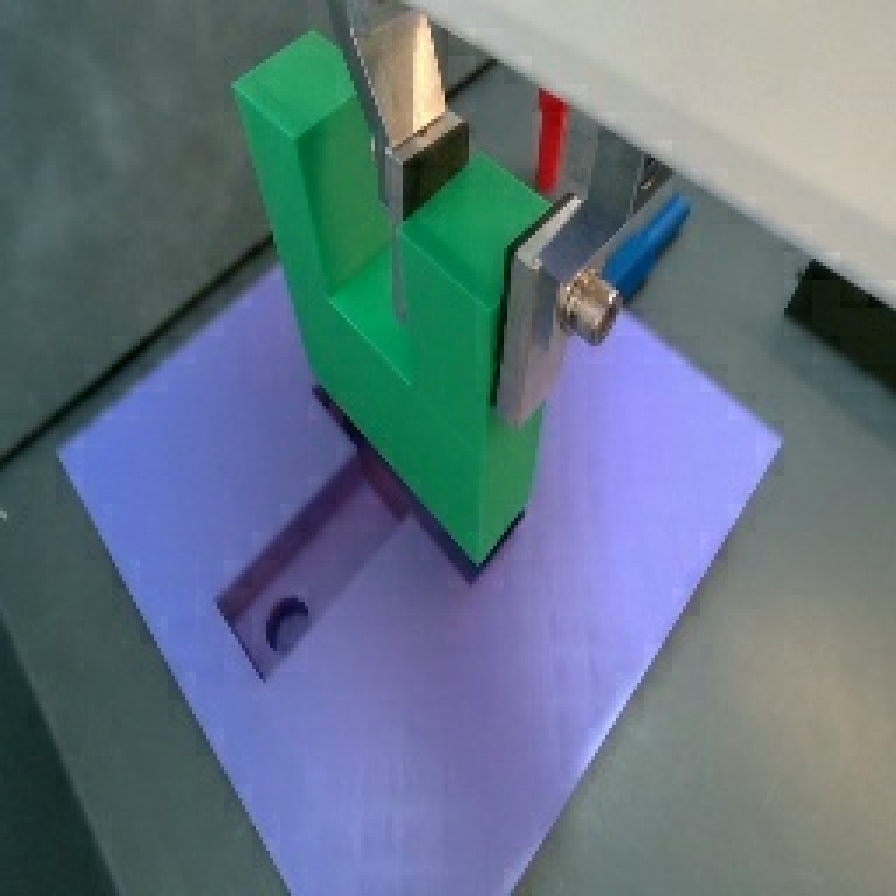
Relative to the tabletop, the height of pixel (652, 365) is 53 mm.
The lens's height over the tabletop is 255 mm.
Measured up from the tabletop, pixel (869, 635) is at 0 mm.
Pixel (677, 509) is 54 mm above the tabletop.
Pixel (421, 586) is 53 mm above the tabletop.
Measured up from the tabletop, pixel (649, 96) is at 215 mm.
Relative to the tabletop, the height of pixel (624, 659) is 54 mm.
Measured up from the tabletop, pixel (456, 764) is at 53 mm.
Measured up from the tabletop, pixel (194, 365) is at 54 mm.
